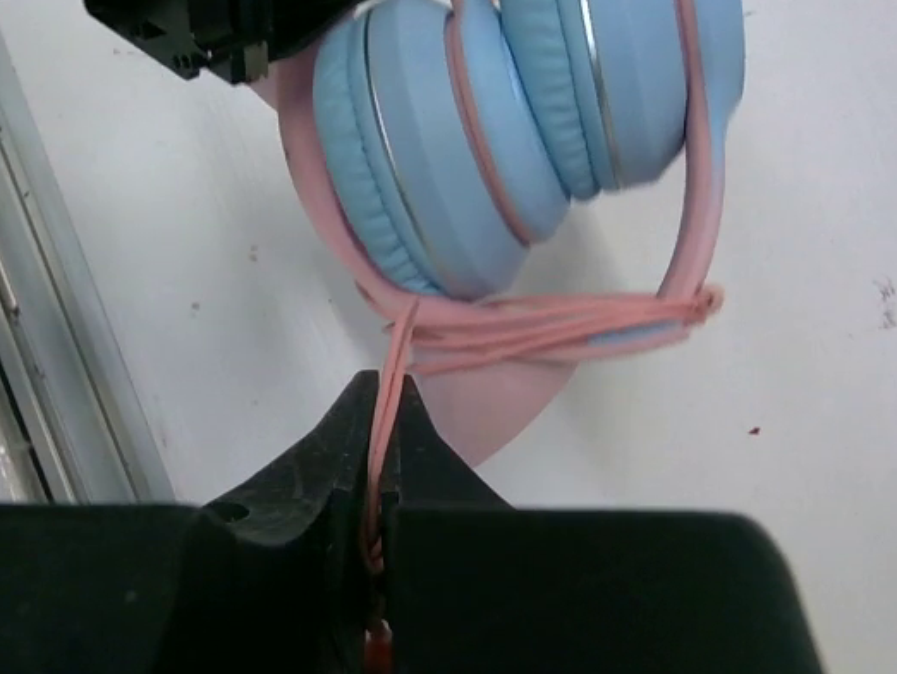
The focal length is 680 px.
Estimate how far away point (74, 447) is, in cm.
34.2
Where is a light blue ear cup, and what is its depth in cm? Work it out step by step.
Position in the image: (588, 4)
Endpoints: (515, 52), (676, 27)
Apparent size = sqrt((676 - 515)**2 + (52 - 27)**2) = 163 px
Physical size ~ 3.7 cm
Distance from the camera = focal length * physical size / apparent size = 680 * 3.7 / 163 = 15.4 cm
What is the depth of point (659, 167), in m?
0.171
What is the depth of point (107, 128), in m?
0.357
